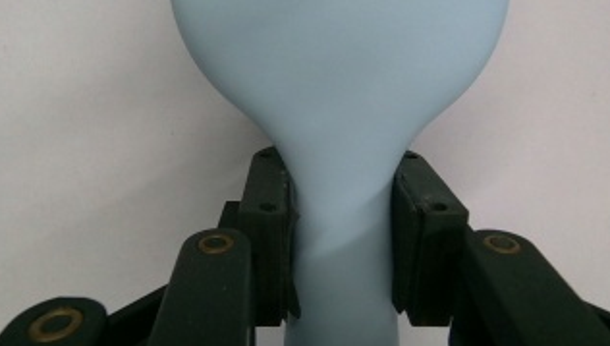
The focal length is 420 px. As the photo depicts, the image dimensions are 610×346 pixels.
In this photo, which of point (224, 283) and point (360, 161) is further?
point (360, 161)

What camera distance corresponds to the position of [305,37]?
0.252 ft

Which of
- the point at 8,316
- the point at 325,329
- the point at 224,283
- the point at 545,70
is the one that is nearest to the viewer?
the point at 224,283

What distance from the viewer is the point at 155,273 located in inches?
5.31

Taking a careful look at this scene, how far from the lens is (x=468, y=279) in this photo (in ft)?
0.239

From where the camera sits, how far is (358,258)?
0.297 ft

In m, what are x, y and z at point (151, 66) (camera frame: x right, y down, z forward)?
(-0.053, -0.036, 0.145)

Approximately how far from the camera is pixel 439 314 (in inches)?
3.32

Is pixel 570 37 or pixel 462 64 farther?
pixel 570 37

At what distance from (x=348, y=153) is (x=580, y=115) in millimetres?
115

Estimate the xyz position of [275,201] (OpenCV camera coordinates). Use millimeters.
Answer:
(-6, 6, 83)

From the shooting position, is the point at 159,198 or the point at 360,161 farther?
the point at 159,198

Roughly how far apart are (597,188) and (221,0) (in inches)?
5.78

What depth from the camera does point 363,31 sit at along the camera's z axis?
0.077m

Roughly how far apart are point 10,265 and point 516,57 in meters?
0.188

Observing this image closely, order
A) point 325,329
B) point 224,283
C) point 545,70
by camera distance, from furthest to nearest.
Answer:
point 545,70
point 325,329
point 224,283

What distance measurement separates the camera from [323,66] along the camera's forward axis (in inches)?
3.11

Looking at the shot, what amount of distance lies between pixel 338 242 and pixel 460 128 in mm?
82

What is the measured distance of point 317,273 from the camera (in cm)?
9.1

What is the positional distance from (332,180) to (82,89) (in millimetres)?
101

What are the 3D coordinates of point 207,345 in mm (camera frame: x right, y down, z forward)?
(-12, 22, 52)

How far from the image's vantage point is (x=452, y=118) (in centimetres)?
15.0

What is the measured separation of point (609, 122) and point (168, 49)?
16.2 cm
